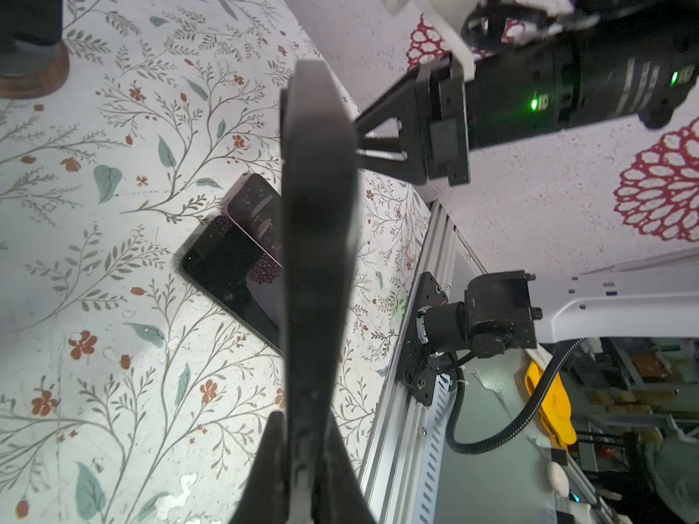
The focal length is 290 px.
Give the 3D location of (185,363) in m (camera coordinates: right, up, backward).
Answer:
(-0.132, -0.076, -0.219)

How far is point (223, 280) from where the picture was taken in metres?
0.252

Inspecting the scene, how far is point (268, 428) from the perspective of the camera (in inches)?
3.17

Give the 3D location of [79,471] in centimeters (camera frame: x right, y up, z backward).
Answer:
(-16.6, -12.2, -15.7)

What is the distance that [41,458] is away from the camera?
0.146 m

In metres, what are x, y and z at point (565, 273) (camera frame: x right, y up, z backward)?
(0.454, -0.022, -0.712)

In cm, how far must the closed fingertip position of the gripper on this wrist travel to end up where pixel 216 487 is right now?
18.3

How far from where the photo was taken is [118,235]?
0.207m

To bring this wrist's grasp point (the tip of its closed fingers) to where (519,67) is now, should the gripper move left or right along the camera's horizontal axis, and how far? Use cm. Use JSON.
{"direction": "right", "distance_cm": 11.9}

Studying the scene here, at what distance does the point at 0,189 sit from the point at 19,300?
7.4 centimetres

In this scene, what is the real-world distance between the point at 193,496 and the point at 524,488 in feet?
1.925

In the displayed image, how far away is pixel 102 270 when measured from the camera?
19.3cm

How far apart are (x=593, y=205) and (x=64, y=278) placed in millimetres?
774

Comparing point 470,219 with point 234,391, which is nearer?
point 234,391

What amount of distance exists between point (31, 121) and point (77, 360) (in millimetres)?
172

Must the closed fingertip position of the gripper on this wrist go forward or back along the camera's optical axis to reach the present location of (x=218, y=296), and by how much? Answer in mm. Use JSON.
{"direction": "forward", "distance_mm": 152}

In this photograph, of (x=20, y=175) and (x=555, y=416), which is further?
(x=555, y=416)

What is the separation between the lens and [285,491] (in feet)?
0.223

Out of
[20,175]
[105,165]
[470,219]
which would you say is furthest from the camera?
[470,219]

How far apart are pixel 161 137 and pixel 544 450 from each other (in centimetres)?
85.5

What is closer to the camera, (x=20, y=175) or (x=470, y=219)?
(x=20, y=175)

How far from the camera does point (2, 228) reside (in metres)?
0.158

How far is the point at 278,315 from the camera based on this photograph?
28.8cm

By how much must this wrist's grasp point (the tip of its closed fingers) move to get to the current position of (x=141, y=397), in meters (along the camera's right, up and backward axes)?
(-0.133, -0.042, -0.098)

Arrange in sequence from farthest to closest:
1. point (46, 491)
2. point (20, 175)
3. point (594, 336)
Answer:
point (594, 336)
point (20, 175)
point (46, 491)

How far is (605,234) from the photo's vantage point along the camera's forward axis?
0.637m

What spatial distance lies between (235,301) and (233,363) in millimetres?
51
